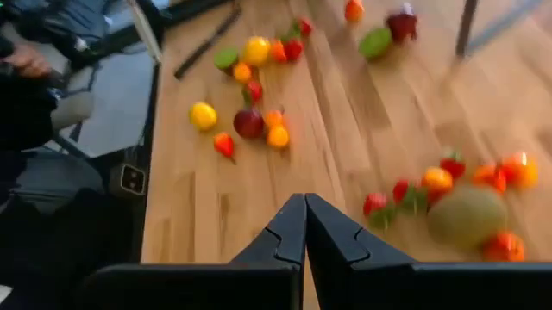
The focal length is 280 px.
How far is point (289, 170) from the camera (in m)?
0.392
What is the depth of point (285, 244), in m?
0.065
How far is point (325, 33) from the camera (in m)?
0.491
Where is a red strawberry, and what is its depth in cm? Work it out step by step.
Position in the image: (291, 46)
Edge pixels: (293, 39), (293, 60)
Span in the image = 60 - 39 = 21 px
Real span ≈ 3.5 cm
Depth = focal length * real span / span in the image = 280 * 3.5 / 21 = 46.7 cm
